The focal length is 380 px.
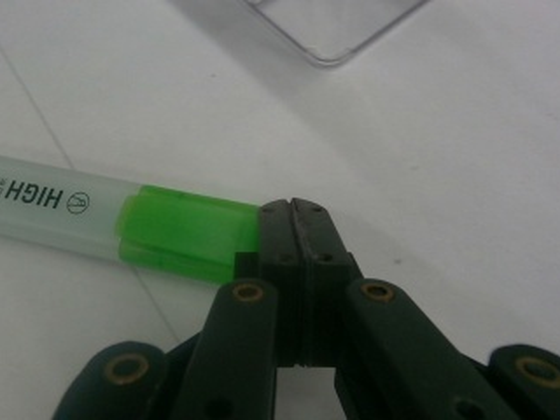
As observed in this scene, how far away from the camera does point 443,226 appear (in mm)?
112

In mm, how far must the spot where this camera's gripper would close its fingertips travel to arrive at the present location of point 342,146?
34

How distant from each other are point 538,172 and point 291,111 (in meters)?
0.08

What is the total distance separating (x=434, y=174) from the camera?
118mm

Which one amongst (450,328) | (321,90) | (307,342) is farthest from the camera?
(321,90)

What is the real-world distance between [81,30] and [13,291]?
10.8 centimetres

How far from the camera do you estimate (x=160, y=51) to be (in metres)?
0.14

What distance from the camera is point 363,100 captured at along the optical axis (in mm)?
129

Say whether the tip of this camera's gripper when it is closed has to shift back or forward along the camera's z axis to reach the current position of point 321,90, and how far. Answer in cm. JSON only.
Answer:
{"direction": "forward", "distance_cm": 1.9}

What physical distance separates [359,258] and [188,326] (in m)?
0.05

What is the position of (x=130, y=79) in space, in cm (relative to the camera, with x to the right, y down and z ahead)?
(-5.7, -4.9, 14.0)

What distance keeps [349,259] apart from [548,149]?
0.08 meters

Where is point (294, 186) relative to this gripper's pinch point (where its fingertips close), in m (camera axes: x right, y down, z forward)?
(0.003, -0.014, 0.007)

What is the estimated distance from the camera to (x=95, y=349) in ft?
0.35

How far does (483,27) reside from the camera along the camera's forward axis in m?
0.14

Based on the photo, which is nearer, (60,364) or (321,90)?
(60,364)

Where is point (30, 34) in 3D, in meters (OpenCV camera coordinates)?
(-0.106, -0.075, 0.154)

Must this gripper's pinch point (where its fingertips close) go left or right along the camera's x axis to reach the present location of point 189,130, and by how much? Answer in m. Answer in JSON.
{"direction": "left", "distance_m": 0.033}

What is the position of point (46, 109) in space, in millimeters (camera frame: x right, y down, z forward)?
(-89, -38, 138)

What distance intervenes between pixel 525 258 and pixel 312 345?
7.1cm

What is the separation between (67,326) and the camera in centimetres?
10.8

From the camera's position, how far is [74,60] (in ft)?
0.48

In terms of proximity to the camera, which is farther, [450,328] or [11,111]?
[11,111]

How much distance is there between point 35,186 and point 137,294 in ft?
0.15

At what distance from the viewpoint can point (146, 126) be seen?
0.433 ft

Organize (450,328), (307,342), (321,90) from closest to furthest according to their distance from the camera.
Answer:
(307,342), (450,328), (321,90)
